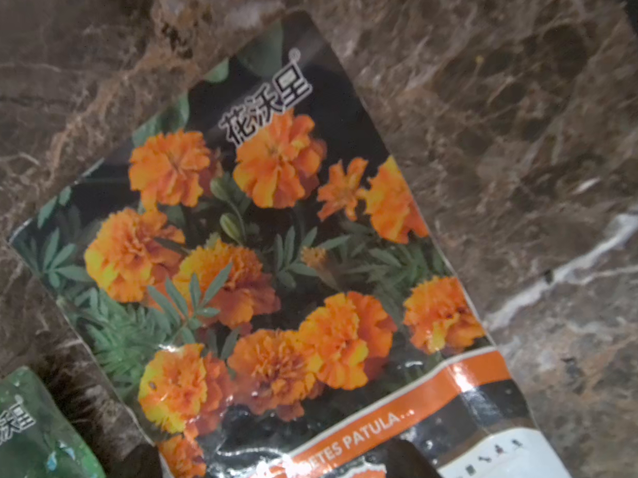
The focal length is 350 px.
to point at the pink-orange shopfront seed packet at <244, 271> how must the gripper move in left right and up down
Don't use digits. One centimetre left, four centimetres up.
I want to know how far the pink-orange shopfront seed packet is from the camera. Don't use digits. Eleven centimetres.
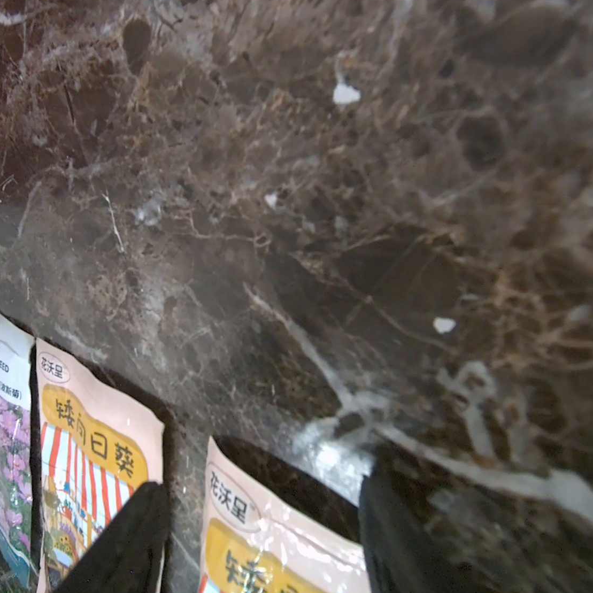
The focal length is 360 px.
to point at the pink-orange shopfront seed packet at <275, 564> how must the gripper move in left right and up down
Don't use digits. Zero centimetres right, three centimetres down.
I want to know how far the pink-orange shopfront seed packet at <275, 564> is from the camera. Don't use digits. Eleven centimetres.
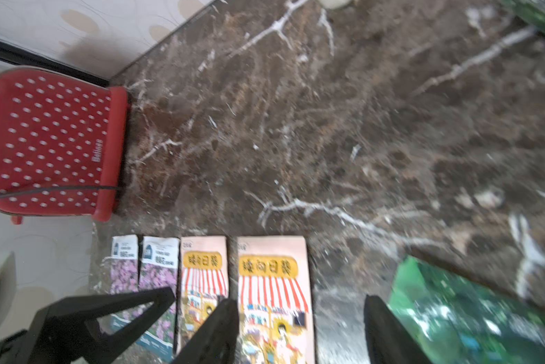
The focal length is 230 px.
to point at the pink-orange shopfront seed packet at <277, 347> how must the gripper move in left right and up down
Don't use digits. Three centimetres left, eighteen centimetres down.
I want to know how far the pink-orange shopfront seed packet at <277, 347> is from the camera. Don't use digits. Twenty-five centimetres.
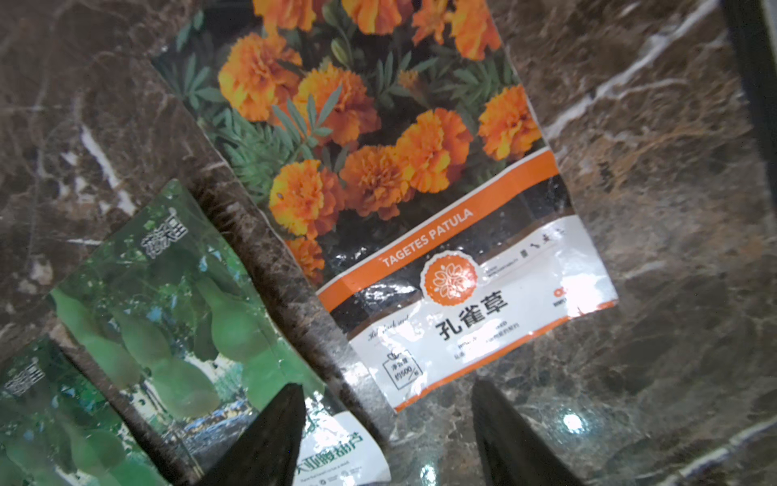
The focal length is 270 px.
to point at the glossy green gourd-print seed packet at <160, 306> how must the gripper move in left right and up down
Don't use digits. Eleven centimetres left, zero centimetres up.
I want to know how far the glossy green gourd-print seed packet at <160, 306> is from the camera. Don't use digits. Fourteen centimetres.
